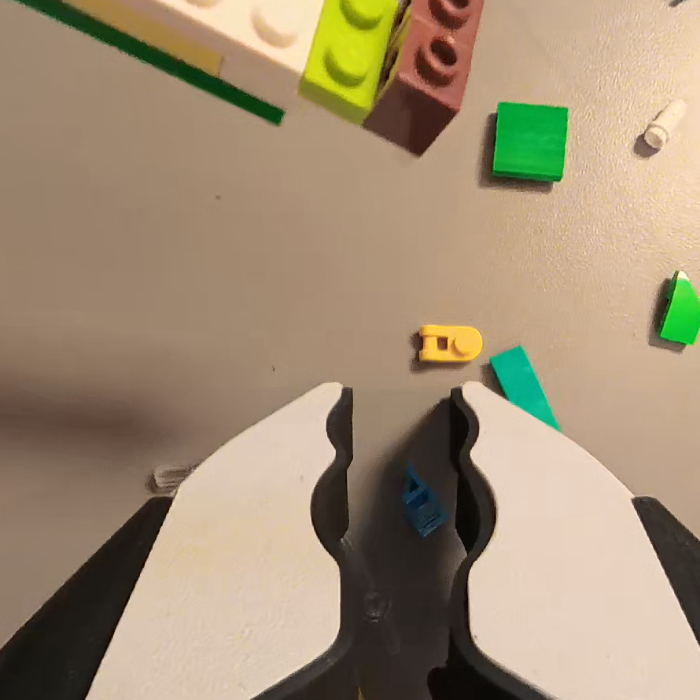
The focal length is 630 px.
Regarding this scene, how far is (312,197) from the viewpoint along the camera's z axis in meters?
0.156

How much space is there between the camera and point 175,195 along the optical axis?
159 mm

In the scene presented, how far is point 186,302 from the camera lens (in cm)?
15.5

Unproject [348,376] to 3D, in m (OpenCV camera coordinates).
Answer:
(0.001, 0.007, 0.150)

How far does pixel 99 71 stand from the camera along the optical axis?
0.164 m

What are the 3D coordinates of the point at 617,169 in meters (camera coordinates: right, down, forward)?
(0.064, -0.041, 0.150)

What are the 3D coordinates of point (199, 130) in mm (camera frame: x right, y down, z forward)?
(-34, -50, 160)

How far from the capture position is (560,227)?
0.489ft

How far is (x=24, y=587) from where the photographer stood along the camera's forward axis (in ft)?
0.493

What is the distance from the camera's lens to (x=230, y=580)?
0.077 meters

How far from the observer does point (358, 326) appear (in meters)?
0.151

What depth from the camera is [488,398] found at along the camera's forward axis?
114mm
